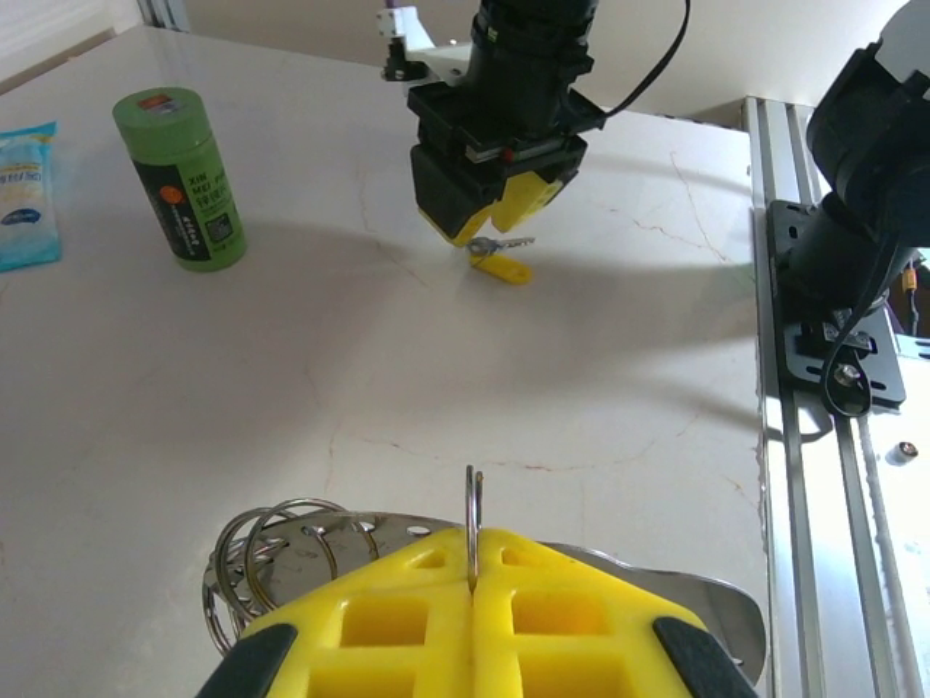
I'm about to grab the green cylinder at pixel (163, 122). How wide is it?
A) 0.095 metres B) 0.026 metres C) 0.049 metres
C
